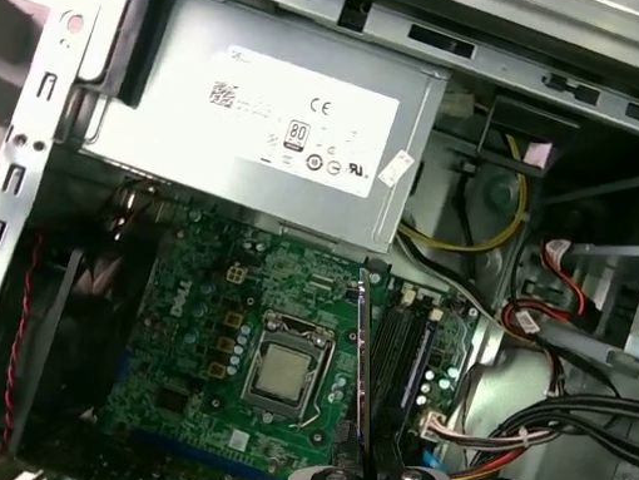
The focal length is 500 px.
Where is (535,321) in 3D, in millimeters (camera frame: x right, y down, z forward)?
(124, 47, 280)

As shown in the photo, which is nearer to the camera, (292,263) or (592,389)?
(592,389)

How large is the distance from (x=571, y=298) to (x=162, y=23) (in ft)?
1.018

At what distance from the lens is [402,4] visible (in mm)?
193

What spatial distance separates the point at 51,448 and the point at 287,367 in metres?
0.148

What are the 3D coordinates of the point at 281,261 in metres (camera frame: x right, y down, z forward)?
(-0.026, 0.015, 0.346)

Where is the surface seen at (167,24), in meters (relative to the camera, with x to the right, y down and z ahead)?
(-0.063, -0.089, 0.206)

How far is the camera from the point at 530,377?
1.170 ft

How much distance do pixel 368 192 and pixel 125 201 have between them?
159mm

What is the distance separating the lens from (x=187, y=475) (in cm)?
31.0

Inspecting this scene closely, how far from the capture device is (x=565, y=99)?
194mm

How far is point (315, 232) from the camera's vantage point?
0.213m

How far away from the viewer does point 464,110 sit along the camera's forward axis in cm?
26.7

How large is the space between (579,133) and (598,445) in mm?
259

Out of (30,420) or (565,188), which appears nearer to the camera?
(30,420)

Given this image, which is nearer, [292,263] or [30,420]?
[30,420]

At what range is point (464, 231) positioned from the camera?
35.2 cm

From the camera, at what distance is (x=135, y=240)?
29.4cm

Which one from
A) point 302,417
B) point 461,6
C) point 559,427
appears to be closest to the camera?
point 461,6

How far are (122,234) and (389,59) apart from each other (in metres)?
0.178

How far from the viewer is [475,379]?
355 millimetres

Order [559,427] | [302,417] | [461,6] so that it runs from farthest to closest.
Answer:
[302,417] → [559,427] → [461,6]

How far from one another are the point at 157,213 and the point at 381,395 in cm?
19.2
